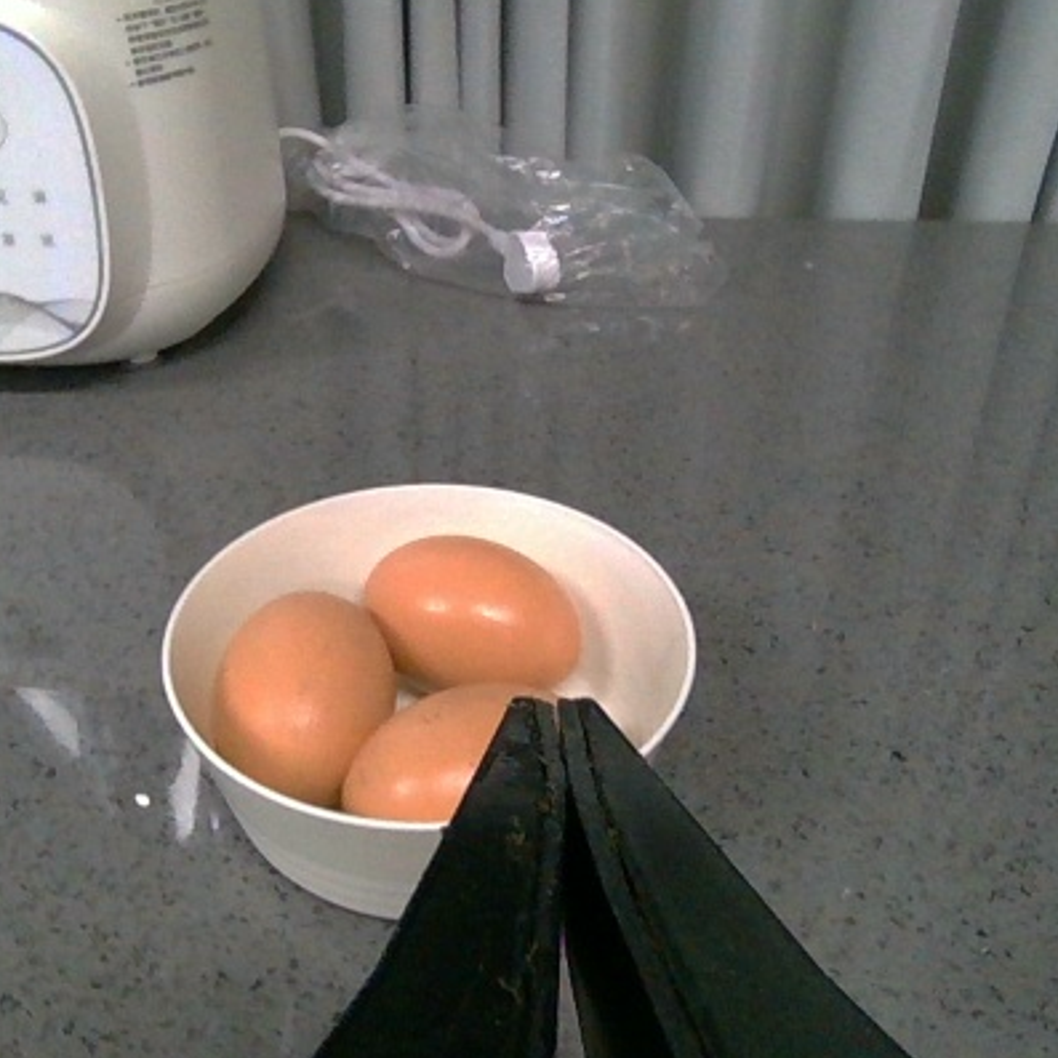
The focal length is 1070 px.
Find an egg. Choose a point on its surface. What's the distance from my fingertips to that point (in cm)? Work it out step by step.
Where the fingertips would meet: pixel (526, 728), depth ≈ 10.0 cm
Egg: pixel (467, 611), depth ≈ 25.8 cm
Forward = object depth - fingertip depth = 25.8 - 10.0 = 15.8 cm
Right of the fingertips ≈ -0.2 cm
Down from the fingertips ≈ 0.7 cm
Distance = sqrt(forward^2 + right^2 + down^2) = sqrt(15.8^2 + (-0.2)^2 + 0.7^2) = 15.8 cm
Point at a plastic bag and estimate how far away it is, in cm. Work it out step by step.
Pixel: (473, 217)
Edge pixels: (481, 288), (511, 156)
Apparent span = sqrt((511 - 481)^2 + (288 - 156)^2) = 135 px
Physical span ≈ 6.9 cm
Distance from the camera = focal length * physical span / apparent span = 1070 * 6.9 / 135 = 54.7 cm
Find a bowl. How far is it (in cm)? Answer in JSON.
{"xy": [323, 544], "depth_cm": 27.8}
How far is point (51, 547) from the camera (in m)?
0.351
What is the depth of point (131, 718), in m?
0.280
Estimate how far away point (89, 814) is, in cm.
25.2
